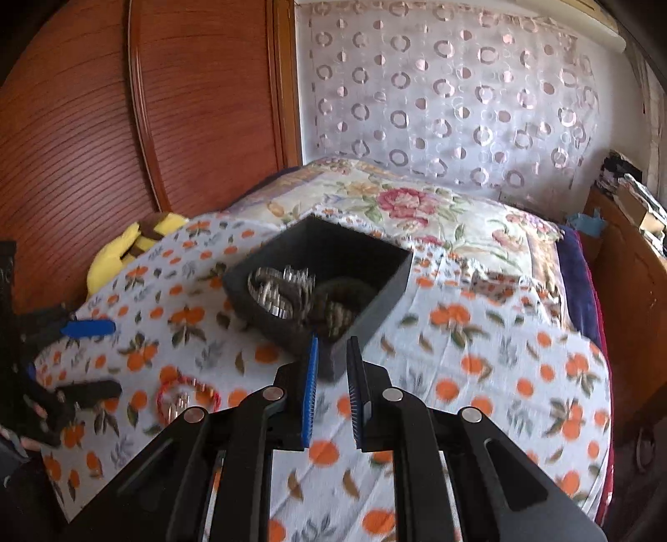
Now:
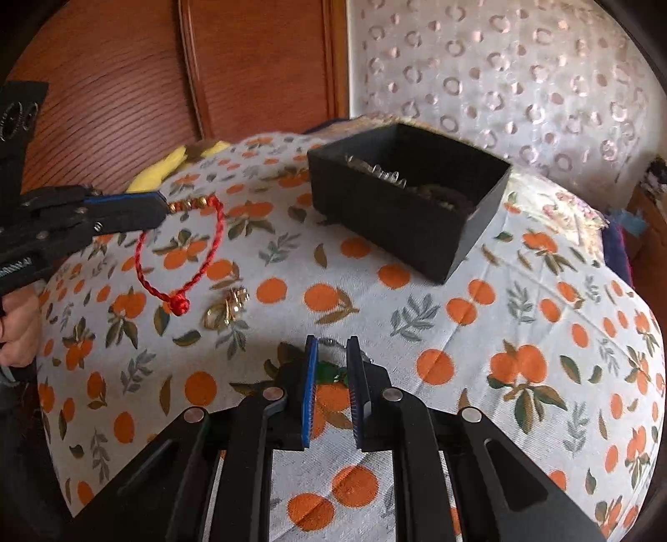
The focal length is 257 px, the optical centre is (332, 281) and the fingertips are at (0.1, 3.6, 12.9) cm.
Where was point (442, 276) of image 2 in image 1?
[331, 379]
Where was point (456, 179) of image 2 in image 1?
[363, 267]
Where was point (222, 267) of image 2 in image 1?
[169, 372]
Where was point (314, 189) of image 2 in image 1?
[231, 304]
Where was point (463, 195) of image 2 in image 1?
[367, 286]
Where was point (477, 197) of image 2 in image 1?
[374, 292]
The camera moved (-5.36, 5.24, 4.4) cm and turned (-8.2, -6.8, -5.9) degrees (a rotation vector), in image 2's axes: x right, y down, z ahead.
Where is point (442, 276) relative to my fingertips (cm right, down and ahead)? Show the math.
Match in image 1: (331, 379)
Lens distortion: too large to triangulate
Depth ≈ 15.2 cm
Right of the camera ≈ 6.9 cm
Down from the camera ≈ -0.3 cm
From the fingertips = (right, down, depth) - fingertips = (6.9, -0.3, 15.2) - (0.1, 3.6, 12.9) = (6.8, -3.9, 2.3) cm
Would the fingertips close on that exact spot? no
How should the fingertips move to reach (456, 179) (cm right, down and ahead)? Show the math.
Match in image 1: (363, 267)
Lens distortion: too large to triangulate
Depth ≈ 21.2 cm
Right of the camera ≈ 11.9 cm
Down from the camera ≈ -9.8 cm
From the fingertips = (right, down, depth) - fingertips = (11.9, -9.8, 21.2) - (0.1, 3.6, 12.9) = (11.8, -13.4, 8.3) cm
Would the fingertips close on that exact spot? no
